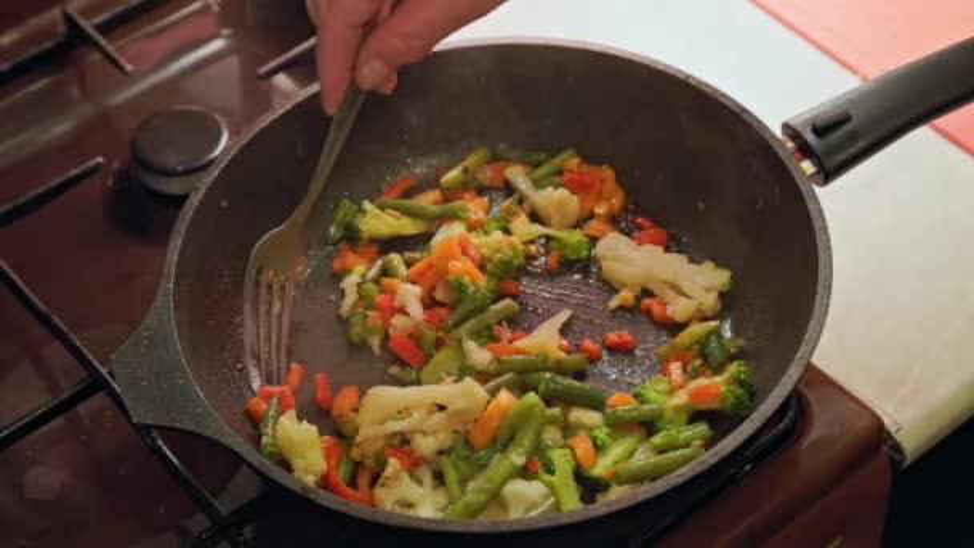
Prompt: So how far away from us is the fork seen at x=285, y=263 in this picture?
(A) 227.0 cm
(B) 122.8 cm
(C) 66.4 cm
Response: C

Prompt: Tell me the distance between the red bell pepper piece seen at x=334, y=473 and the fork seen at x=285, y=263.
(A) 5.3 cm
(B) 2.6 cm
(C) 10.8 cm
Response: C

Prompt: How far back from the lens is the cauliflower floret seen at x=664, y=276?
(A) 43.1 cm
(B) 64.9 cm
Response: B

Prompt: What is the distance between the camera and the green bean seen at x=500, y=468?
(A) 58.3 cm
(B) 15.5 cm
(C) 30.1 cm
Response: A

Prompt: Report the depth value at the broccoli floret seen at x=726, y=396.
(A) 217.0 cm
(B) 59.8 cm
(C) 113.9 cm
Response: B

